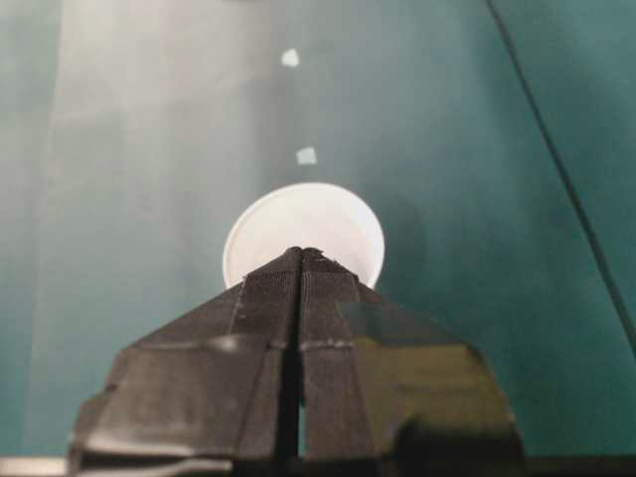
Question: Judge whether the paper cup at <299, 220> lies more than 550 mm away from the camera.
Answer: No.

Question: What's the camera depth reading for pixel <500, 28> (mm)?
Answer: ~449 mm.

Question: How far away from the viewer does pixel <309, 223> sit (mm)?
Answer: ~333 mm.

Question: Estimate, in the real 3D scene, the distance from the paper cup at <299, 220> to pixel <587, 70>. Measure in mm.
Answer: ~237 mm.

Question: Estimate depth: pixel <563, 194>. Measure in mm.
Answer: ~375 mm.

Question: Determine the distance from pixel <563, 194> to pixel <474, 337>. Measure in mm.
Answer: ~110 mm.

